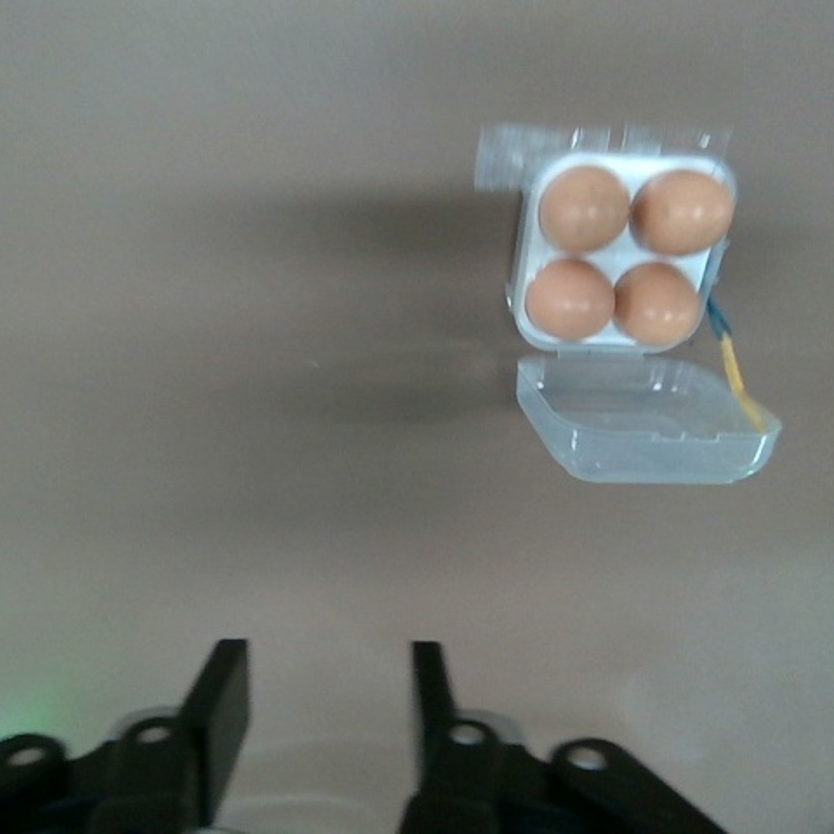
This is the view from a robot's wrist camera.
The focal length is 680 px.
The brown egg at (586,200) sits 315 millimeters from the camera.
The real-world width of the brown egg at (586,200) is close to 42 millimeters.
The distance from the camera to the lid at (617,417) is 326 millimeters.
